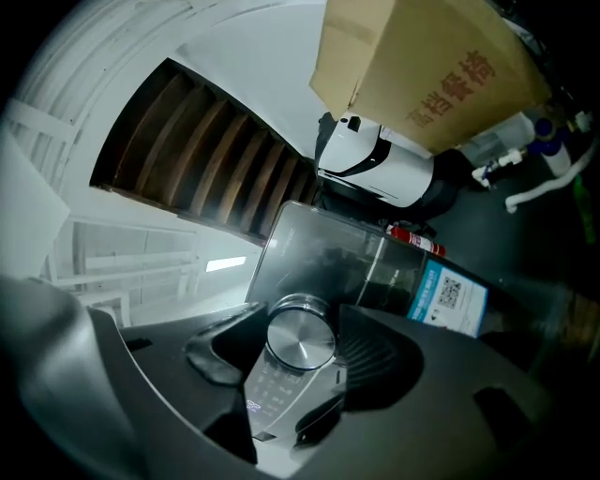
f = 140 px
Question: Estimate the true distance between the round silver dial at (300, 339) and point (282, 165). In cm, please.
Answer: Just about 196.4 centimetres.

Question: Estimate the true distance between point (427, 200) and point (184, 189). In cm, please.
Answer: Just about 195.7 centimetres.

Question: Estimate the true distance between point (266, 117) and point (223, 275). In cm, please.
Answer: Just about 308.9 centimetres.

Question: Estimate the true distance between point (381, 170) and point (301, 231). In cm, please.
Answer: Just about 96.7 centimetres.

